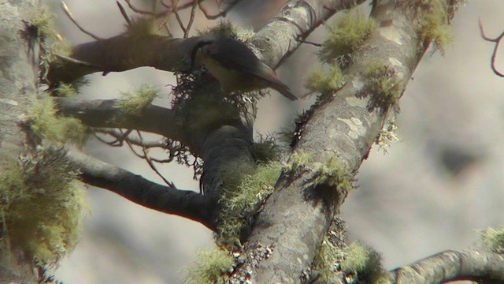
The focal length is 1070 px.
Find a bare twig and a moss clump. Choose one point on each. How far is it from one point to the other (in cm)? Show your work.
Bare twig: at (144, 190), depth ≈ 114.4 cm
Moss clump: at (243, 199), depth ≈ 101.5 cm
Gap across the image ≈ 10.7 cm
Depth gap = 114.4 − 101.5 = 12.9 cm
Distance = √(gap across the image² + depth gap²) = √(10.7² + 12.9²) = 16.8 cm
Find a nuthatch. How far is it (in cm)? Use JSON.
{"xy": [238, 67], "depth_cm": 111.2}
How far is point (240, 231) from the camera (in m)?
0.998
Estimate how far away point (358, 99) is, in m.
1.045
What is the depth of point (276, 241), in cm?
92.3
